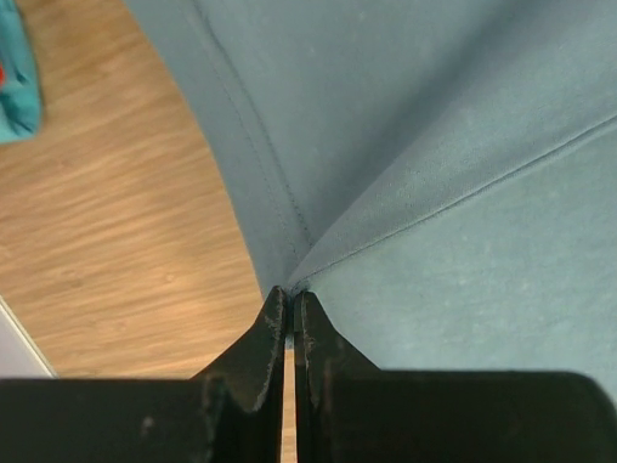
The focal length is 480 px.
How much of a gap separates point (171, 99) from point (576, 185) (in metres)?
0.168

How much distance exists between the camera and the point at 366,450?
31 millimetres

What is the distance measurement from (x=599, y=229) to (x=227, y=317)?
17.7cm

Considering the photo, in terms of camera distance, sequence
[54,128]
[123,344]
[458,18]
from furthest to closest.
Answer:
[123,344], [54,128], [458,18]

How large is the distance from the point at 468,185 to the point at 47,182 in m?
0.200

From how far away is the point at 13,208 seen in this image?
0.250 metres

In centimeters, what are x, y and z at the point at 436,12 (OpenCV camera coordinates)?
(4.5, -7.7, 16.9)

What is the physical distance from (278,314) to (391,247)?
0.339 ft

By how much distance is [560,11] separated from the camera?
158 mm

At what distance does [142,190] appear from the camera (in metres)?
0.227

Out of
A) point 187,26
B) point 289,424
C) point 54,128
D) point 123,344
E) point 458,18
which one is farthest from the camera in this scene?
point 123,344

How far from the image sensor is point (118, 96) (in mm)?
209

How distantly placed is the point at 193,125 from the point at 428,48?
10.1cm

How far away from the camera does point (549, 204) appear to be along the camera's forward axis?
0.190 m

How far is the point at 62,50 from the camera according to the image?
0.205 m

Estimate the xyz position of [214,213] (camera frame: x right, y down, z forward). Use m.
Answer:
(-0.044, -0.009, 0.225)

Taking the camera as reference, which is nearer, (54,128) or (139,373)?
(54,128)

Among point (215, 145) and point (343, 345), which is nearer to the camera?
point (343, 345)

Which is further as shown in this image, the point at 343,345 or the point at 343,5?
the point at 343,5

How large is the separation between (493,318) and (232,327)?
13.1 cm

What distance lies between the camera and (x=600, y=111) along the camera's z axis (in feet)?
0.555

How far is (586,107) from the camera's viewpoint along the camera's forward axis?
0.554ft

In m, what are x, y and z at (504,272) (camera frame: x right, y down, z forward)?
(0.085, 0.018, 0.207)
